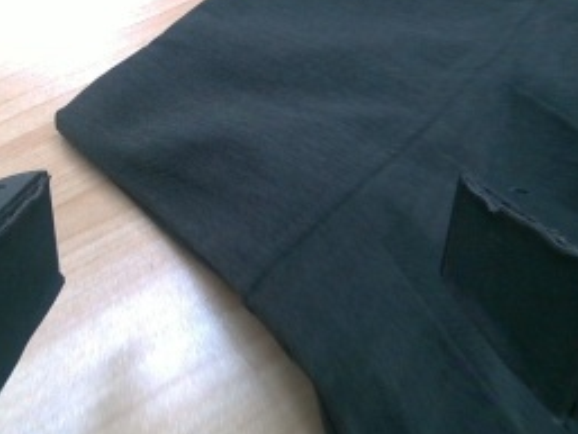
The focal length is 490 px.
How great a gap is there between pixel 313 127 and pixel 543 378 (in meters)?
0.14

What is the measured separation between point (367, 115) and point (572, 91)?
0.09m

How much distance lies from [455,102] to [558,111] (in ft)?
0.14

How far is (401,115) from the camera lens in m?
0.21

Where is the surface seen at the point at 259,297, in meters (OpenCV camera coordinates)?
(-0.011, 0.028, 0.171)

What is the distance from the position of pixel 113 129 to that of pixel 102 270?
0.199 ft

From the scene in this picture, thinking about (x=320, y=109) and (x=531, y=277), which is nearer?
(x=531, y=277)

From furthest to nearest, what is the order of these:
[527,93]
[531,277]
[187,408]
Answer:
[527,93] > [187,408] > [531,277]

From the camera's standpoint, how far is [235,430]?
157 mm

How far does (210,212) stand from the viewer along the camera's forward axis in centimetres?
18.2

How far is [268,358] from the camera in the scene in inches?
6.66

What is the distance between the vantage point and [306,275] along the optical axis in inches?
6.90

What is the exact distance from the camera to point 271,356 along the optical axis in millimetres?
169

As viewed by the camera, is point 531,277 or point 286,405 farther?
point 286,405

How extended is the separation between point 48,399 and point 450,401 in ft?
0.42

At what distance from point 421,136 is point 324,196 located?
0.170 feet

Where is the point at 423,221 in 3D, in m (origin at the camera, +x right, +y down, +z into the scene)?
(0.049, 0.002, 0.190)

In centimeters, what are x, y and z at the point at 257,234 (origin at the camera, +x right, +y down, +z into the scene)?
(-1.2, 0.7, 17.9)

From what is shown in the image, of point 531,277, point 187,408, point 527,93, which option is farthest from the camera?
point 527,93

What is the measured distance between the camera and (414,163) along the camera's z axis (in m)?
0.20

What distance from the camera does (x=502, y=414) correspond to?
0.16 metres

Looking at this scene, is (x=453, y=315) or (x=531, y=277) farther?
(x=453, y=315)

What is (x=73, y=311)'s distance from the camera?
16.4 centimetres
